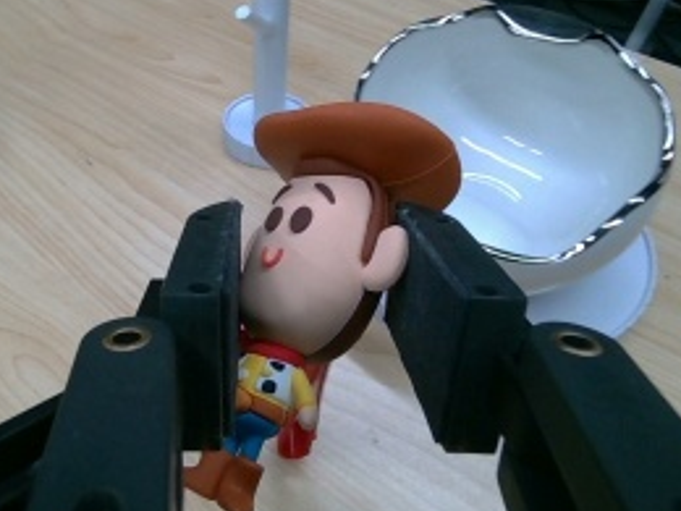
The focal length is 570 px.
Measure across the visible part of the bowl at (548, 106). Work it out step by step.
Actual size ≈ 12.8 cm
Edges: (430, 20), (638, 235)
Apparent size = √((638 - 430)² + (235 - 20)²) = 299 px
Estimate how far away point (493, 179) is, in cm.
30.7
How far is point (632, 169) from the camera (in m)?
0.25
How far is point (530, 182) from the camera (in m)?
0.30
